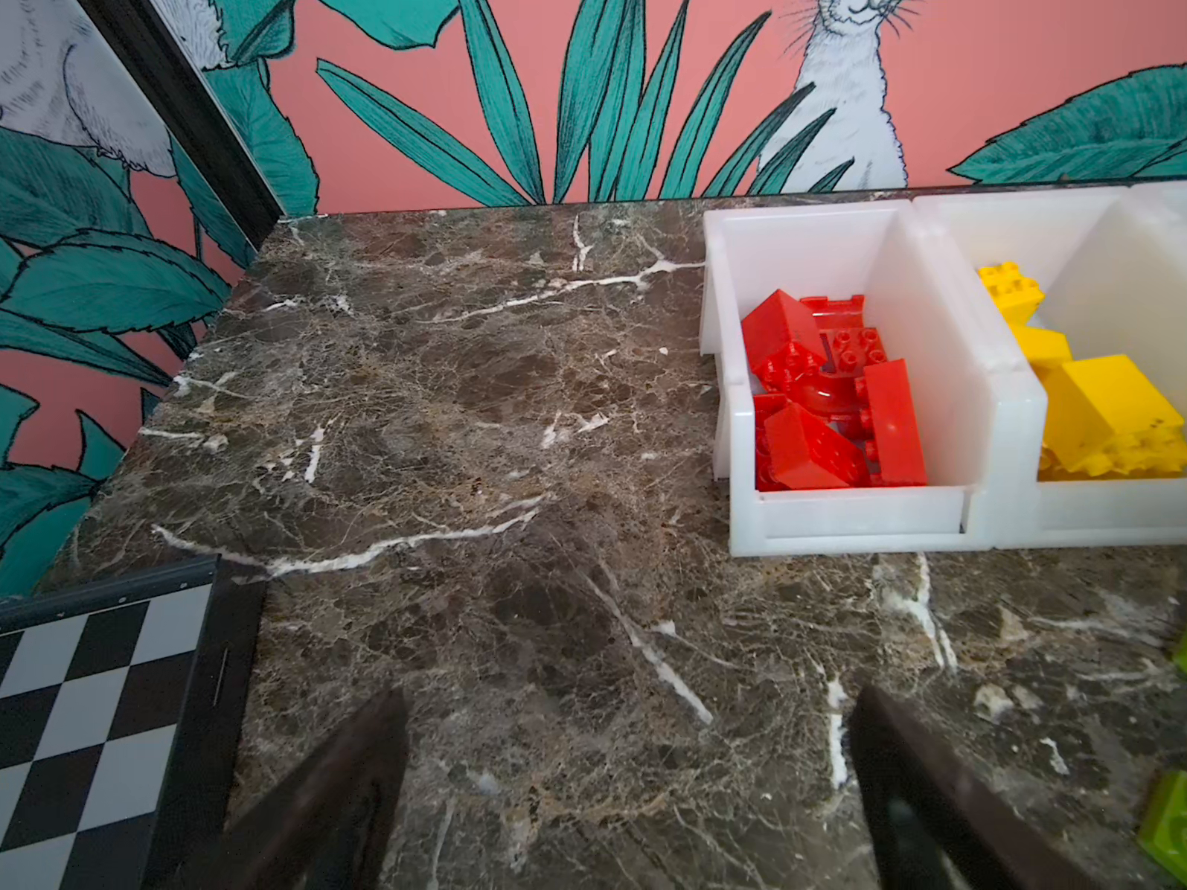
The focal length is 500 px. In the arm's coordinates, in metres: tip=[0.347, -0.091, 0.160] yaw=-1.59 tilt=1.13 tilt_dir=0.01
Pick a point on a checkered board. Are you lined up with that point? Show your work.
Checkered board: pixel (53, 696)
Spot straight below the gripper: (633, 789)
Offset right in the image ≈ -0.242 m
Offset up in the image ≈ 0.030 m
Image right, in the arm's axes = (cos(yaw), sin(yaw)) = (cos(-1.59), sin(-1.59)) = (-0.019, -1.000)
Image up, in the arm's axes = (-sin(yaw), cos(yaw)) = (1.000, -0.019)
Move = offset right × image right + offset up × image up = -0.242 × (-0.019, -1.000) + 0.030 × (1.000, -0.019) = (0.035, 0.241) m
Target = tip + move = (0.347, -0.091) + (0.035, 0.241) = (0.382, 0.150) m
Length of the move = √(0.035² + 0.241²) = 0.244 m
Lined up (within 0.02 m)? 0.244 ≥ 0.02, so no
